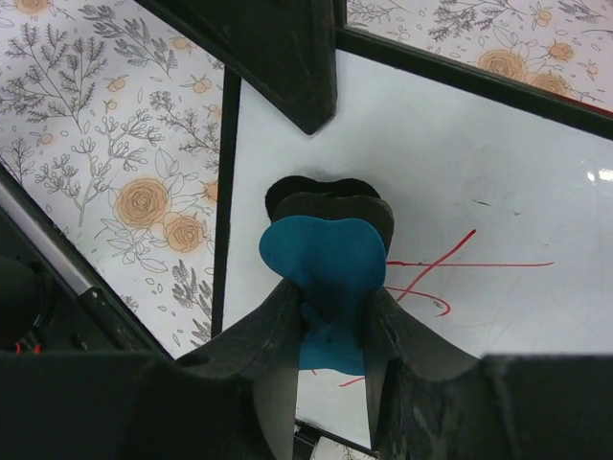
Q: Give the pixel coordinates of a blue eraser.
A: (322, 259)
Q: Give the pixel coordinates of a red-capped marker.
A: I don't see any red-capped marker in this image.
